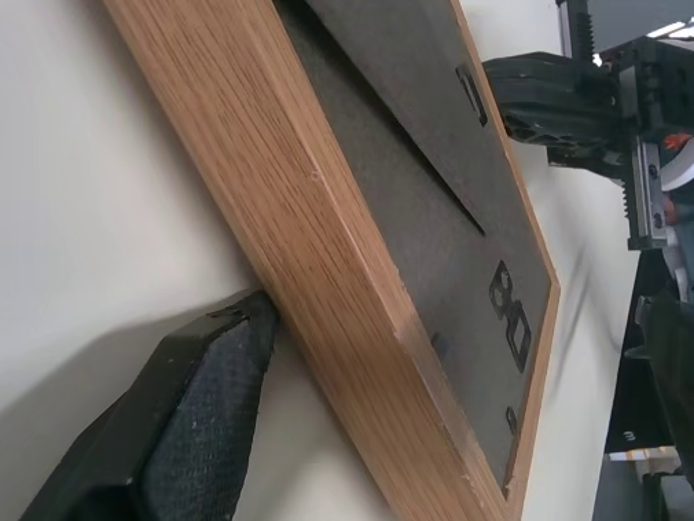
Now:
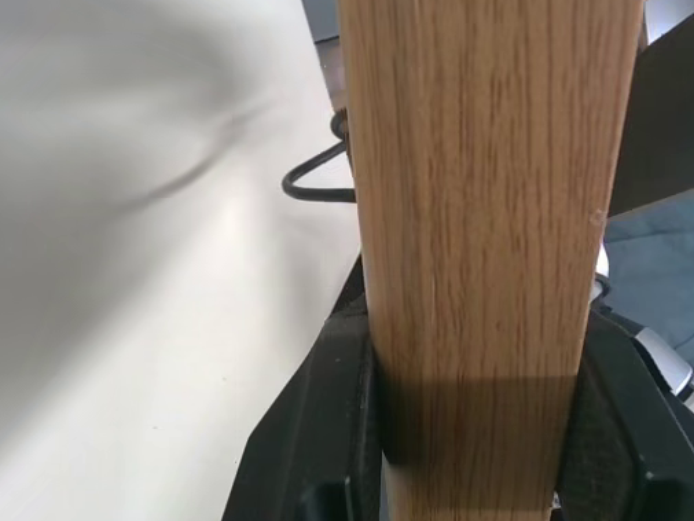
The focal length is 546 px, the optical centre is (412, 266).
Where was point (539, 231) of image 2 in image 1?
moved
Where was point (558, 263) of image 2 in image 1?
moved
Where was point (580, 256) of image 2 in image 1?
moved
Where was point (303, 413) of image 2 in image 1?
on the gripper
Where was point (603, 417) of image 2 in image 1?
on the gripper
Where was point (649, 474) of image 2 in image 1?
on the gripper
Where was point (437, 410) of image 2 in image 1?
moved
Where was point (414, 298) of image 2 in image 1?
moved
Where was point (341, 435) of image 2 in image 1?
on the gripper
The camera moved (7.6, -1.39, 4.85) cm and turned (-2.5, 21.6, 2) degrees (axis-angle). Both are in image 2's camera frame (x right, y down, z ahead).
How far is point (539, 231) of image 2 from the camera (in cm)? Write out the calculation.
Same point in image 1: it moved, so can't triangulate
Depth by eye ~ 6.2 cm
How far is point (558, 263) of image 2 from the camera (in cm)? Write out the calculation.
Same point in image 1: it moved, so can't triangulate
Depth by eye ~ 6.4 cm
